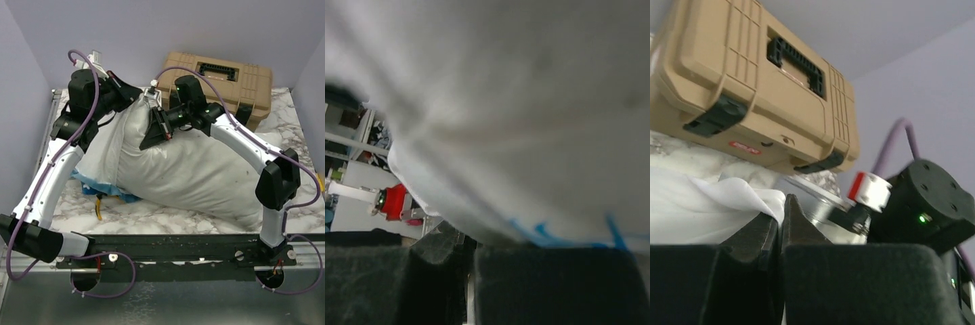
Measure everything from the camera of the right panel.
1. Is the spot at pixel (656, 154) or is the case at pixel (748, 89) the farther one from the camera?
That would be the spot at pixel (656, 154).
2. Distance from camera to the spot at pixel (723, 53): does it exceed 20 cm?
yes
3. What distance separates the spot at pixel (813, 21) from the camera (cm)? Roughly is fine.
Its depth is about 60 cm.
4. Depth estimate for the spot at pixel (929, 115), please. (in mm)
Close to 775 mm.
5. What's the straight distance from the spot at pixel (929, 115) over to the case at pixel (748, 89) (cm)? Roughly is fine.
Roughly 58 cm in a straight line.
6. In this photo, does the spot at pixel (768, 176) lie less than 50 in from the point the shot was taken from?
yes
